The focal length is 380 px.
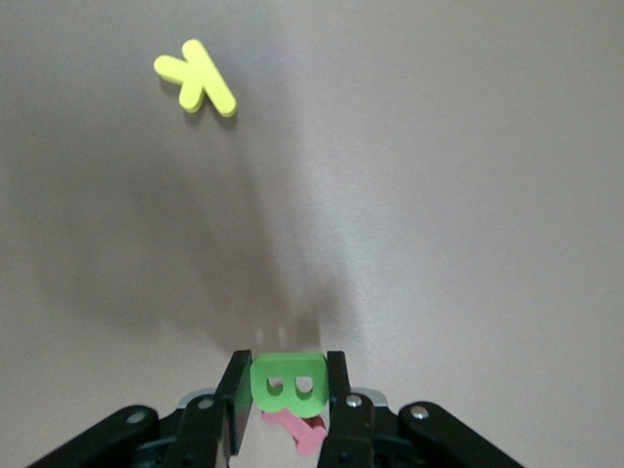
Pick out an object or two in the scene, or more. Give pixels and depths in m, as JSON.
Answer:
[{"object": "pink letter", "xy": [304, 431], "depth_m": 0.176}]

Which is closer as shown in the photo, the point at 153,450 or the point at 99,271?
the point at 153,450

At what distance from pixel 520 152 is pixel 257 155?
0.130 meters

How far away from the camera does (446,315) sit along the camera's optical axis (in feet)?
0.621

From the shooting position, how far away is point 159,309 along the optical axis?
6.71 inches

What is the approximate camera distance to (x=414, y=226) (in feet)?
0.602

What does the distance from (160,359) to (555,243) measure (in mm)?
204

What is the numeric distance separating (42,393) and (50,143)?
0.110 metres

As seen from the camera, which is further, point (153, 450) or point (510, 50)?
point (510, 50)

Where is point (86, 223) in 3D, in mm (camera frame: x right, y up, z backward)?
(-99, 5, -163)

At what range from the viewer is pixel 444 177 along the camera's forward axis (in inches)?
7.22

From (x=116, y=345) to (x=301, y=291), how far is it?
0.087 meters

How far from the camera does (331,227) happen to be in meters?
0.178

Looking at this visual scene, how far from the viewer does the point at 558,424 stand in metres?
0.204

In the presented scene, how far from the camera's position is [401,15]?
17.4 cm

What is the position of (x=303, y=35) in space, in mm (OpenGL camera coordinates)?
(-5, 90, -169)

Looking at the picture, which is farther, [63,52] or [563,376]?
[563,376]

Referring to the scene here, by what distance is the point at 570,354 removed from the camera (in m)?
0.201
